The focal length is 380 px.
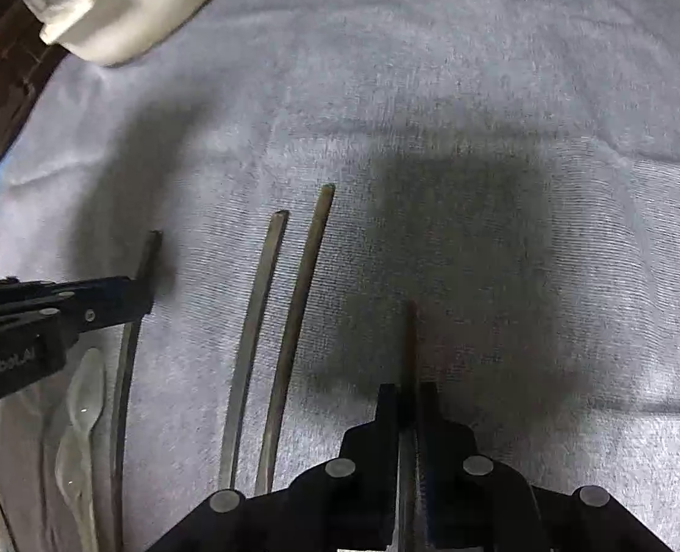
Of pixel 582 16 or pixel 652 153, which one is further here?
pixel 582 16

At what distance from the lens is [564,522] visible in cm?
5.4

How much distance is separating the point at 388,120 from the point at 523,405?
0.424ft

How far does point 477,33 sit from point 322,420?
200mm

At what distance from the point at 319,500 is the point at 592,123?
0.579 feet

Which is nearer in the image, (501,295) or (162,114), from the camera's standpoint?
(501,295)

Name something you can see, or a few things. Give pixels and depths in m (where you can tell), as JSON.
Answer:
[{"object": "grey towel", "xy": [579, 172], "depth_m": 0.126}, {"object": "white bowl", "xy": [152, 13]}]

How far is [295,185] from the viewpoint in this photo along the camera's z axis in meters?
0.16

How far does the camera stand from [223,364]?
0.480 feet

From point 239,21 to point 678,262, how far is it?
0.30 metres

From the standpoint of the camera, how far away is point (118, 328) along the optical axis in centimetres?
16.9

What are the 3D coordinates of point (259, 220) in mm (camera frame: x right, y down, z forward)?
(-35, -24, 159)

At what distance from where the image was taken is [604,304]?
11.1 cm

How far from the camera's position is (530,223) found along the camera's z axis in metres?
0.13

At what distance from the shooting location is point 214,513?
63 millimetres

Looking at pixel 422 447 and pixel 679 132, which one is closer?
pixel 422 447

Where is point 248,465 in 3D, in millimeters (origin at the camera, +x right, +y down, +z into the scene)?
(-39, 74, 132)

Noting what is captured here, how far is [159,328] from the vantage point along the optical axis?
0.16 m
